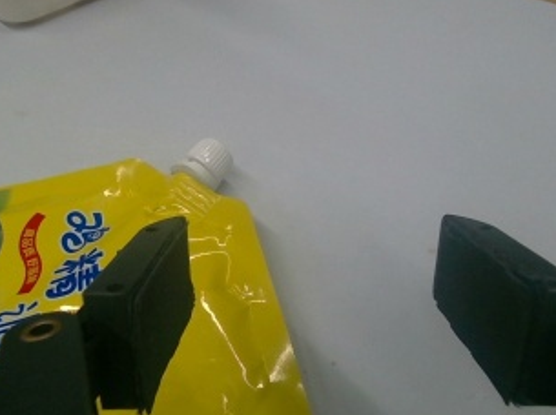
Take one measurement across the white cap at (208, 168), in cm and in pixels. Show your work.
Real size ≈ 2.0 cm
Opposite edges: (190, 150), (222, 182)
Apparent size = √((222 - 190)² + (182 - 150)²) = 45 px
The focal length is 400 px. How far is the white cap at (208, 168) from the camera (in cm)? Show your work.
Depth = focal length · real size / apparent size = 400 · 2.0 / 45 = 17.8 cm
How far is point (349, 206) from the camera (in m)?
0.18
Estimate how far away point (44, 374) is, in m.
0.05
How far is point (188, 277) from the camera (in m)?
0.09
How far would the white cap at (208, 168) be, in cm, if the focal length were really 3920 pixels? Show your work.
Depth = focal length · real size / apparent size = 3920 · 2.0 / 45 = 174.2 cm
